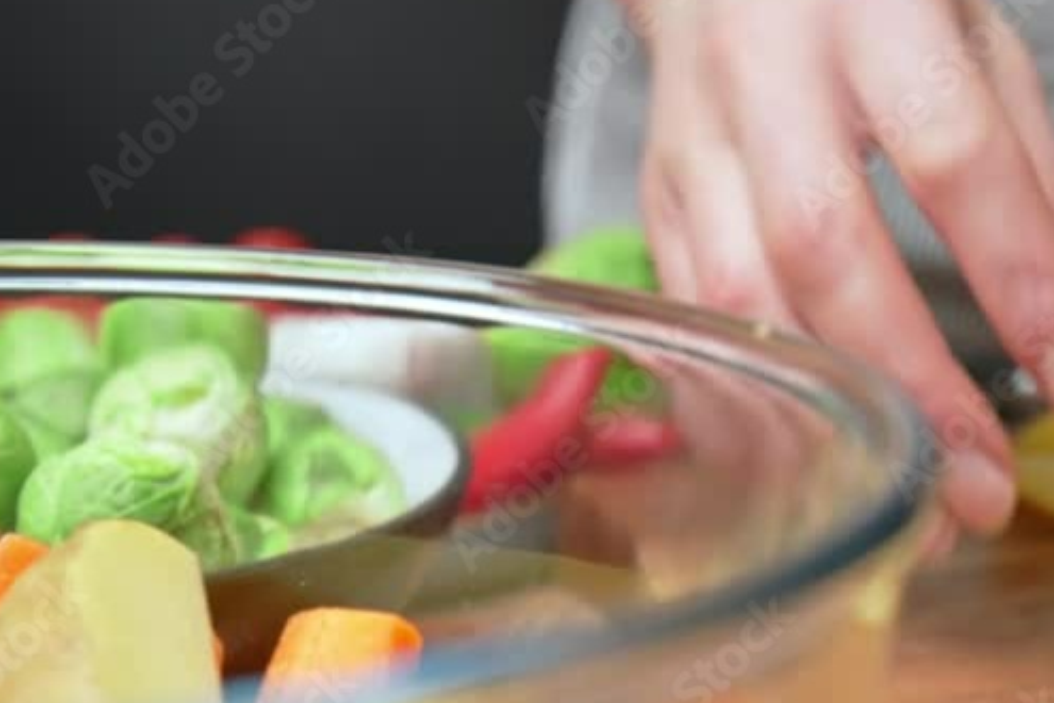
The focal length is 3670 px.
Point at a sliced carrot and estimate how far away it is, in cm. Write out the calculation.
Position in the image: (339, 646)
Opposite edges: (271, 659), (416, 629)
Span in pixels = sqrt((416 - 271)**2 + (659 - 629)**2) = 148 px
Actual span ~ 2.3 cm
Distance = focal length * actual span / span in pixels = 3670 * 2.3 / 148 = 57.0 cm
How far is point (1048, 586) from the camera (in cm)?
85.7
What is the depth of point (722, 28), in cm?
85.3
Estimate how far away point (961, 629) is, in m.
0.83
